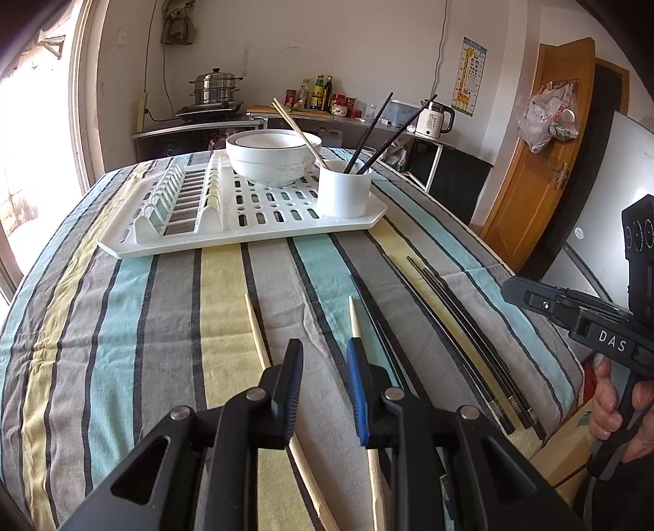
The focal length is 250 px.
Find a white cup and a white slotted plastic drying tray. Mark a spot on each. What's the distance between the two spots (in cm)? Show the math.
White cup: at (341, 192), depth ≈ 29.2 cm
White slotted plastic drying tray: at (169, 216), depth ≈ 28.1 cm
Gap in the image plane ≈ 22.8 cm
Depth gap = 29.2 - 28.1 = 1.1 cm
Distance = sqrt(gap in the image plane^2 + depth gap^2) = sqrt(22.8^2 + 1.1^2) = 22.8 cm
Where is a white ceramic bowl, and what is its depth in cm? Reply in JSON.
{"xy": [271, 157], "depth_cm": 31.1}
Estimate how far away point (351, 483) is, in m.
0.11
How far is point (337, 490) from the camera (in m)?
0.11
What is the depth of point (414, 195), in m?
0.45
